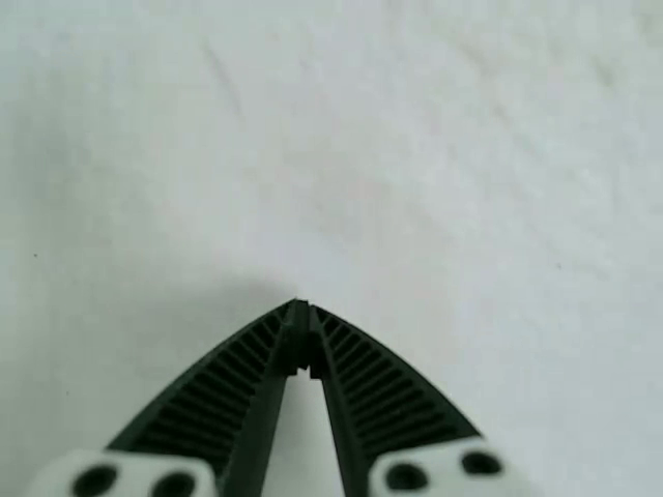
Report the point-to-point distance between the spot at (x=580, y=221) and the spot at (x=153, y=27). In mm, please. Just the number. 148
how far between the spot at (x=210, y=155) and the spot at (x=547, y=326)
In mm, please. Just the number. 114
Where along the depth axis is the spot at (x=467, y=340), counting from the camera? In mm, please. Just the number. 134
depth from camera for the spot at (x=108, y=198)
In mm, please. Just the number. 152
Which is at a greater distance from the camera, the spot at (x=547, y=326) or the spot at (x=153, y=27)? spot at (x=153, y=27)
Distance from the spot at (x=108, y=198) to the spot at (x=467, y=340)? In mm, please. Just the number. 120
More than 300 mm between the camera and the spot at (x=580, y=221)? no
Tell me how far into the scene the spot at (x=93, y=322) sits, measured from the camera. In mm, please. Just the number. 148
